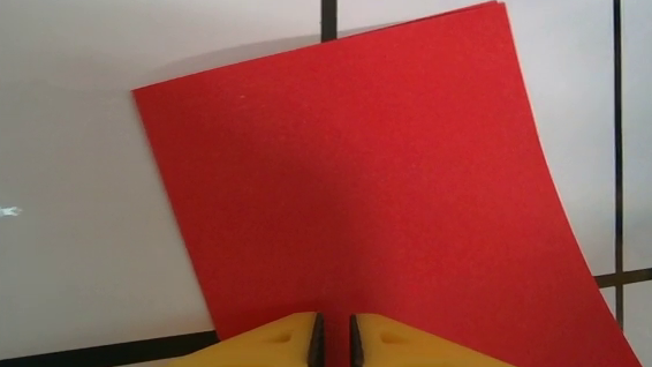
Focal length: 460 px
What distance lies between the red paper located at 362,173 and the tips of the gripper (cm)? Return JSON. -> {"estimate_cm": 3.4}
